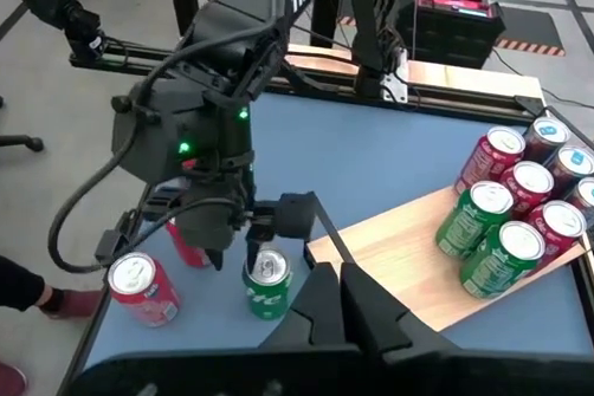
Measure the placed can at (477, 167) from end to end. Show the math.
Actual size ≈ 12.3 cm
Opposite edges: (455, 188), (517, 133)
Size in pixels = sqrt((517 - 455)^2 + (188 - 133)^2) = 83 px
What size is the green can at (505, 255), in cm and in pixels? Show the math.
Actual size ≈ 12.2 cm
Opposite edges: (469, 292), (533, 228)
Size in pixels = sqrt((533 - 469)^2 + (292 - 228)^2) = 91 px
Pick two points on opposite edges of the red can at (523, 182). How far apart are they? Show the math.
Actual size ≈ 5.9 cm
Opposite edges: (514, 167), (536, 204)
Size in pixels = sqrt((536 - 514)^2 + (204 - 167)^2) = 43 px
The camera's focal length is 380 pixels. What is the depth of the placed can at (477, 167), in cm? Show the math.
Depth = focal length * actual size / size in pixels = 380 * 12.3 / 83 = 56.3 cm
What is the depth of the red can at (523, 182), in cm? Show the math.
Depth = focal length * actual size / size in pixels = 380 * 5.9 / 43 = 52.1 cm
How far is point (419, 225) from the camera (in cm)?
61.0
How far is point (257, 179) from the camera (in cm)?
69.6
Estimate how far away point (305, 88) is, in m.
0.806
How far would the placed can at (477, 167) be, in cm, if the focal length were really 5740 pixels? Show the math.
Depth = focal length * actual size / size in pixels = 5740 * 12.3 / 83 = 850.6 cm
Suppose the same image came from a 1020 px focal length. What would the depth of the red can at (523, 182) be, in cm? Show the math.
Depth = focal length * actual size / size in pixels = 1020 * 5.9 / 43 = 140.0 cm
